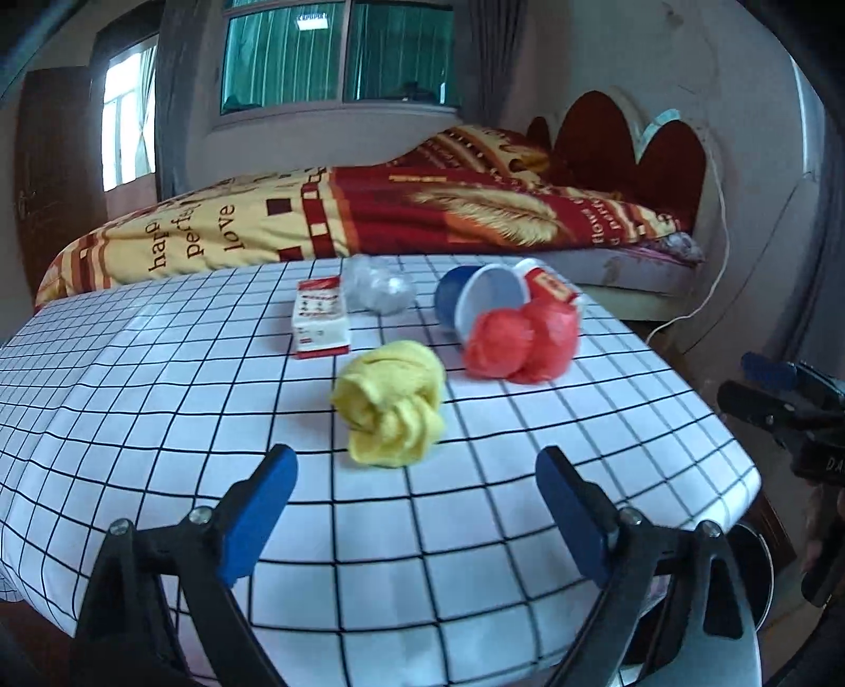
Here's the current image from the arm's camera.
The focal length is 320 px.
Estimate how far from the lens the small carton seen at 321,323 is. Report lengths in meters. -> 0.27
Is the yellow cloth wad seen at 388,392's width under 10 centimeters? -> Yes
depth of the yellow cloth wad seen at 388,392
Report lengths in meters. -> 0.18
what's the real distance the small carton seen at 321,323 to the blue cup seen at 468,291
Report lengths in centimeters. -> 13
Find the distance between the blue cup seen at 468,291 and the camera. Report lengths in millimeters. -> 253
